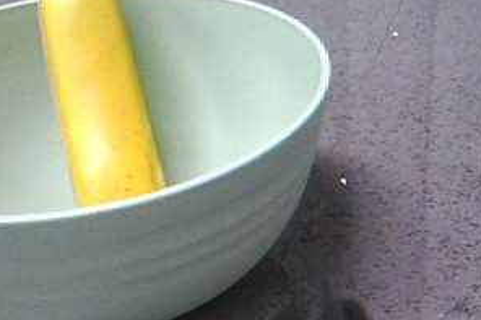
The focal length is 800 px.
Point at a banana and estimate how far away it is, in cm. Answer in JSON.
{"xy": [96, 85], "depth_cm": 36.1}
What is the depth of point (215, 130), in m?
0.408
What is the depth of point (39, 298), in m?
0.263
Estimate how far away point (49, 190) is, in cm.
39.6
